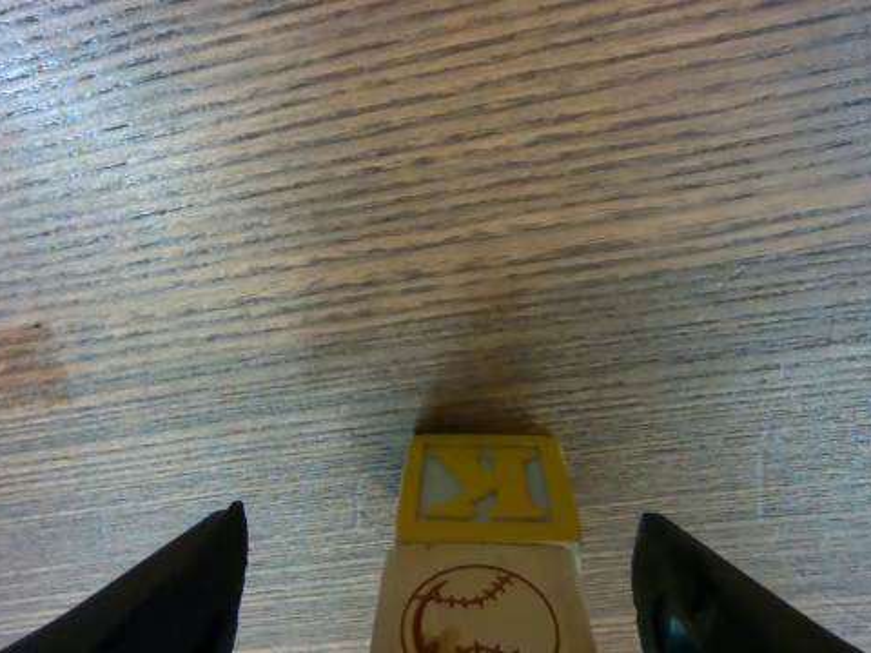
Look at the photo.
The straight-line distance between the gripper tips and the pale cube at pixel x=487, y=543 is 0.011 m.
